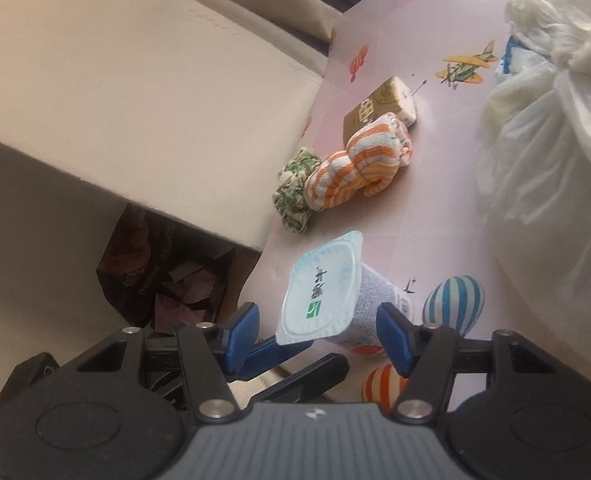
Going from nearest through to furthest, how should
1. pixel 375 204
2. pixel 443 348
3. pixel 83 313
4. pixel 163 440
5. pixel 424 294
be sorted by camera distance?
1. pixel 163 440
2. pixel 443 348
3. pixel 424 294
4. pixel 375 204
5. pixel 83 313

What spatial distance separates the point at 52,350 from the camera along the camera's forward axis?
29.78 inches

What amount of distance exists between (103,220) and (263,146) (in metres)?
0.546

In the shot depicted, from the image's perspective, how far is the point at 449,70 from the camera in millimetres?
257

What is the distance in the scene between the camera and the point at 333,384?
169mm

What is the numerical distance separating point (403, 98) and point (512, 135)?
17.6 centimetres

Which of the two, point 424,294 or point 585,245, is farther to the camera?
point 424,294

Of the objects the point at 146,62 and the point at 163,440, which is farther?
the point at 146,62

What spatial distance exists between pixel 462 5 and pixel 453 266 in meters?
0.280

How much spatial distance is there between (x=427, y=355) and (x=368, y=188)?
224 mm

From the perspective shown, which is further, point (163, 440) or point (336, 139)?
point (336, 139)

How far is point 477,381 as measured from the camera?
0.137 metres

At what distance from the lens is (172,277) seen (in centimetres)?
72.4

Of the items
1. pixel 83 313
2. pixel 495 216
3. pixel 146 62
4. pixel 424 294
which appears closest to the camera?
pixel 495 216

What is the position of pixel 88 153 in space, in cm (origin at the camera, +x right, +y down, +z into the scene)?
(-25.4, -10.2, 34.5)

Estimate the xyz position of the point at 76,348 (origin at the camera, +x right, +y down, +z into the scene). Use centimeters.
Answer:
(-62.7, 30.8, 77.8)

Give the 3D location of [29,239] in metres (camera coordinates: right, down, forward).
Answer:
(-0.684, 0.003, 0.664)

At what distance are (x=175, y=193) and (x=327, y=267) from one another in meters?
0.283

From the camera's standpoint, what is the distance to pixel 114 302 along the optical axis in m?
0.733

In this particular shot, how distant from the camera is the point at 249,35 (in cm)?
43.1

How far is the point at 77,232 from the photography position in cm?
72.9

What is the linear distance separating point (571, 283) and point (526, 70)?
97 mm

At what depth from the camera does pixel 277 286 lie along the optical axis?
0.376 metres
